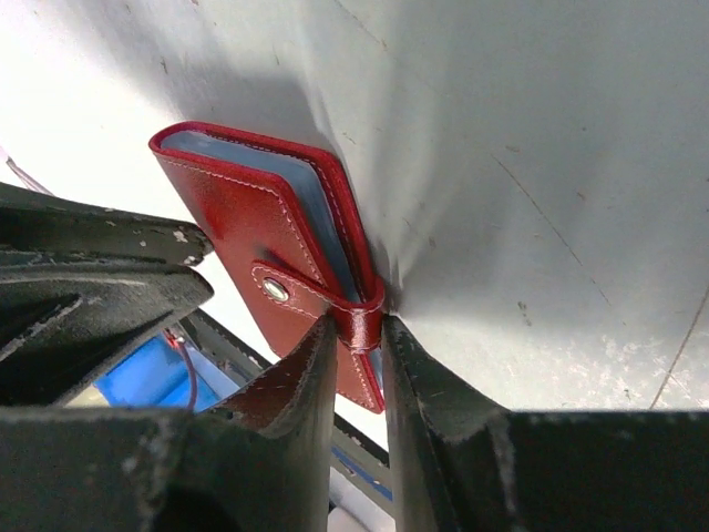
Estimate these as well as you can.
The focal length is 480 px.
1. how far is pixel (464, 344) from pixel (409, 145) in real life
63 mm
2. how far is pixel (588, 30) from pixel (440, 357) in real life
108 mm
3. how far is pixel (78, 24) from pixel (119, 309) in real life
110 mm
4. Which is nearer in depth, pixel (78, 24) or pixel (119, 309)?
pixel (119, 309)
5. Is pixel (464, 344) farther from the camera than pixel (409, 145)?
yes
6. I'd like to know which is nearer the camera: pixel (99, 367) or pixel (588, 30).
pixel (588, 30)
